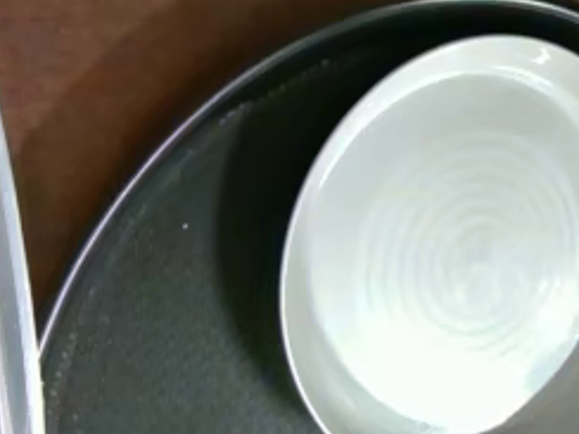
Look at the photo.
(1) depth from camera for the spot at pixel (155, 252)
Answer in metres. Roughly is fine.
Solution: around 0.28 metres
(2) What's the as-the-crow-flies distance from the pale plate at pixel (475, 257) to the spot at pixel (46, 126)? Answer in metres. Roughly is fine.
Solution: around 0.17 metres
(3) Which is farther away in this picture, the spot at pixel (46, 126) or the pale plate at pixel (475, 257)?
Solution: the pale plate at pixel (475, 257)
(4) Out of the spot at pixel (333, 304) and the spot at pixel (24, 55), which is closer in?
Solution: the spot at pixel (24, 55)
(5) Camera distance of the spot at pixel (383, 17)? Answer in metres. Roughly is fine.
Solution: around 0.27 metres
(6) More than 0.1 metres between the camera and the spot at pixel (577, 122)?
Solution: yep
